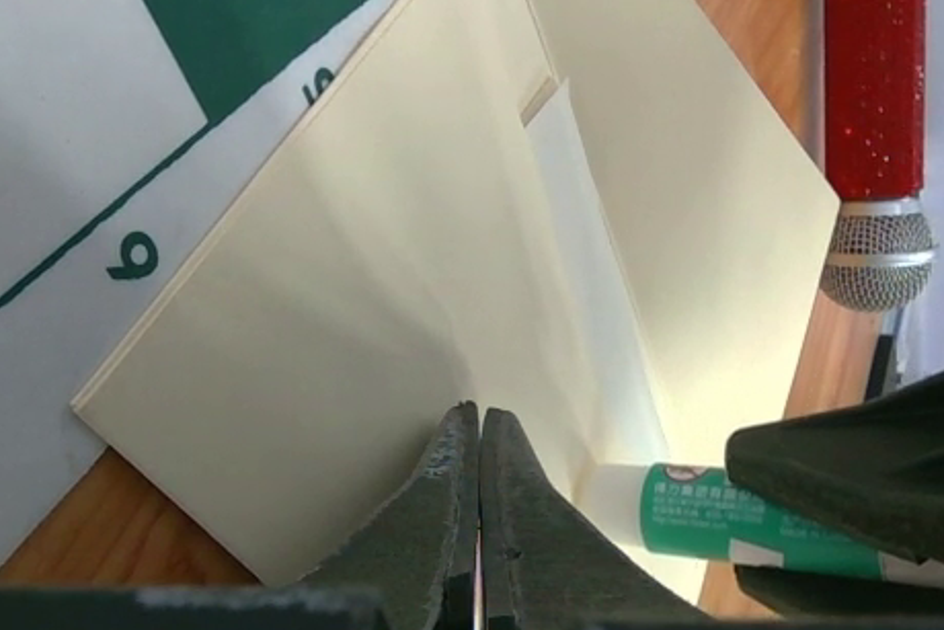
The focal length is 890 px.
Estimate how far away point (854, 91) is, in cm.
35.9
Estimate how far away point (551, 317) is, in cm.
17.9
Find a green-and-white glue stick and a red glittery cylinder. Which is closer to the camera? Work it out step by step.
Green-and-white glue stick: pixel (667, 507), depth ≈ 18.5 cm
Red glittery cylinder: pixel (891, 136), depth ≈ 35.7 cm
Comparison: 18.5 < 35.7
Answer: green-and-white glue stick
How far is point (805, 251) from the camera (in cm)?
22.5
